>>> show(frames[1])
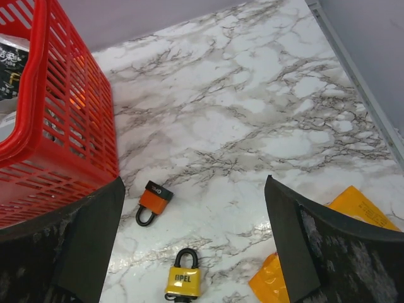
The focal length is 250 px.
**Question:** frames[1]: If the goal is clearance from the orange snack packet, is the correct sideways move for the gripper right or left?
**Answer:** Left

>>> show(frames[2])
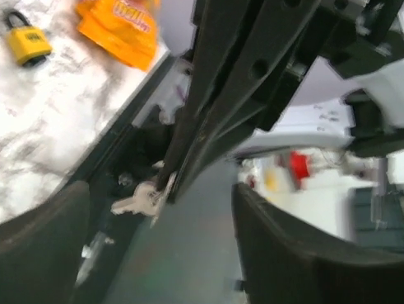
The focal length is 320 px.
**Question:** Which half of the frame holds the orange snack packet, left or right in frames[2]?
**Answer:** Left

